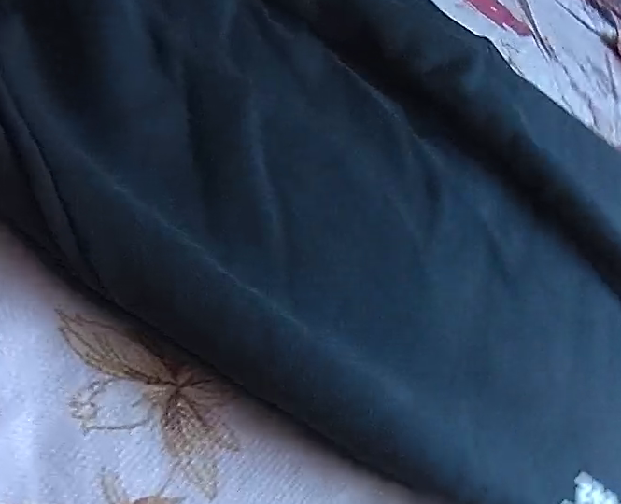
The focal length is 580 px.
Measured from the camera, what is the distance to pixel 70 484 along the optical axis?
0.502 feet

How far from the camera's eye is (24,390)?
163mm

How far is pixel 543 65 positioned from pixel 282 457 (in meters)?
0.632

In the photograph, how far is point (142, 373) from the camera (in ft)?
0.615

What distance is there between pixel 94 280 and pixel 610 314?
34.2 centimetres

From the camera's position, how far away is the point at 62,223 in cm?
18.3

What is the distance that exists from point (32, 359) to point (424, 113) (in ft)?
0.908

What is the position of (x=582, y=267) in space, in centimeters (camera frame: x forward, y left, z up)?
(38.1, -19.2, -0.4)

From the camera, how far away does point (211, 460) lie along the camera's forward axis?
0.181 meters

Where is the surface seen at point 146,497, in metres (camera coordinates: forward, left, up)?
(0.164, 0.053, -0.074)

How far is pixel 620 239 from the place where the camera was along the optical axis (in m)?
0.390

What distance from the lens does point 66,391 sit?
0.170 metres

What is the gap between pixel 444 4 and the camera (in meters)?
0.583

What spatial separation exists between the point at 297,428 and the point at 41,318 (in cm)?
10.0

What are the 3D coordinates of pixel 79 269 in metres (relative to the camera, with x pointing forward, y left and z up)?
(0.186, 0.078, -0.003)

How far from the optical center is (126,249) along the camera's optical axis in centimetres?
18.7
